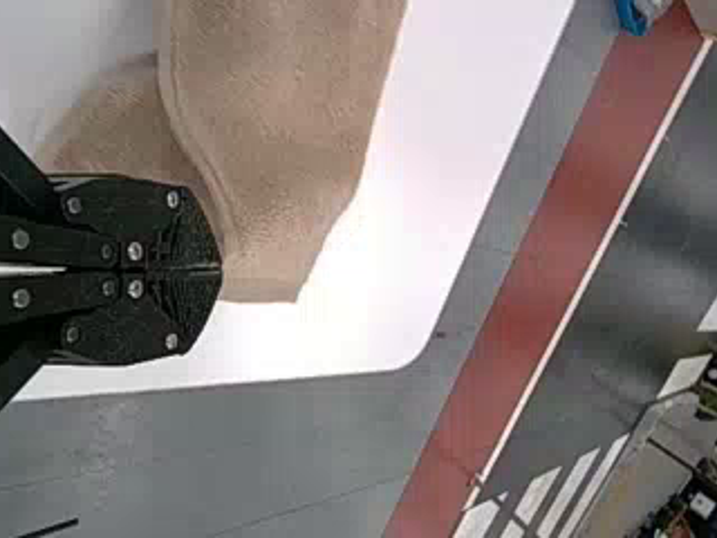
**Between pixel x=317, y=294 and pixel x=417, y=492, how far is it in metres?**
About 2.53 m.

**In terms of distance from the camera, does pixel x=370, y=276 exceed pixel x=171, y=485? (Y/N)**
N

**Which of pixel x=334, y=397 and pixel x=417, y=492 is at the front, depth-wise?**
Pixel x=334, y=397, by the look of it.

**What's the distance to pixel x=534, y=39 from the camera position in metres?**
I'd estimate 0.43 m.

